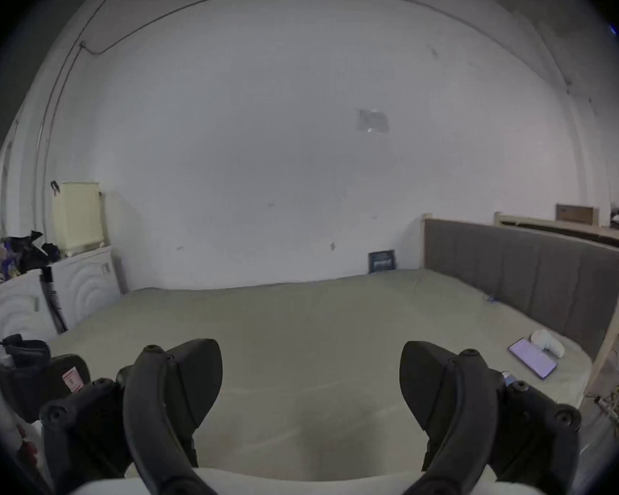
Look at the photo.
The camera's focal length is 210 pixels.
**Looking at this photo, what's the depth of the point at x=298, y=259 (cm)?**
Somewhere near 121.2 cm.

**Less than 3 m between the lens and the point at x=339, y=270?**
yep

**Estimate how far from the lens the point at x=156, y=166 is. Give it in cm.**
Depth: 108.0 cm.

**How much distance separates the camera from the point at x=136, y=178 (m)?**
It's roughly 1.080 m from the lens.

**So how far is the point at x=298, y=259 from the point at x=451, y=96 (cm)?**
Roughly 169.7 cm in a straight line.

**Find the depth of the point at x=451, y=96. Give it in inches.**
42.0 in or so.

